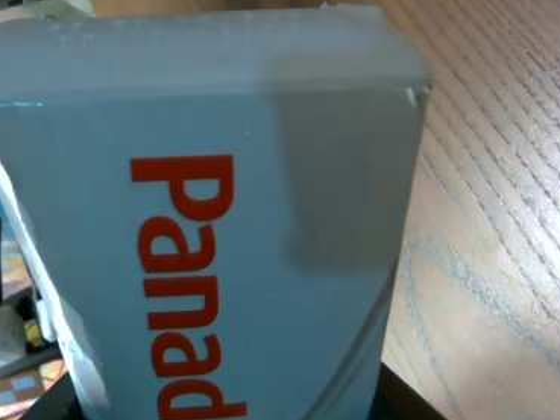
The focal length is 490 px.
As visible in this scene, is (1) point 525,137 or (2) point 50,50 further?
(1) point 525,137

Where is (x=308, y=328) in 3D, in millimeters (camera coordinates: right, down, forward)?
(3, 15, 63)

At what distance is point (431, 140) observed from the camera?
223 mm

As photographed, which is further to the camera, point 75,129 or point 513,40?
point 513,40

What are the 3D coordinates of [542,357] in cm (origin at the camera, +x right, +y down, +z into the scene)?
(10.1, 5.7, 20.6)

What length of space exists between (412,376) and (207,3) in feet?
0.92

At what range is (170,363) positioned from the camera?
6.3cm

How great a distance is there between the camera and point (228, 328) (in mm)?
61

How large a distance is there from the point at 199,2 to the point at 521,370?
31.0 cm

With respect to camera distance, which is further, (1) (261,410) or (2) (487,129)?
(2) (487,129)

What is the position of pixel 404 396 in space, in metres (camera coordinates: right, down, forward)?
(0.018, 0.027, 0.074)

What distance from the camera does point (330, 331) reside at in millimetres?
63

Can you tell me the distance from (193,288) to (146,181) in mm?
14

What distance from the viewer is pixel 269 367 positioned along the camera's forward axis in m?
0.07

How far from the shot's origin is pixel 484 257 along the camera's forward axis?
0.22 metres

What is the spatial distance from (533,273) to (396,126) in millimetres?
172

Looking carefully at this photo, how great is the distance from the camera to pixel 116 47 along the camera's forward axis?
2.12 inches

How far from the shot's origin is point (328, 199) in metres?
0.06

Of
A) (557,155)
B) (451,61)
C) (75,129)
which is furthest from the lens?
(451,61)

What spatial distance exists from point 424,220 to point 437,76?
0.07 m

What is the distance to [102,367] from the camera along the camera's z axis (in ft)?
0.20

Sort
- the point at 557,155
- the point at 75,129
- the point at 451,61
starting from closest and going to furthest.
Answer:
the point at 75,129
the point at 557,155
the point at 451,61

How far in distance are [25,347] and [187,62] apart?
0.60m
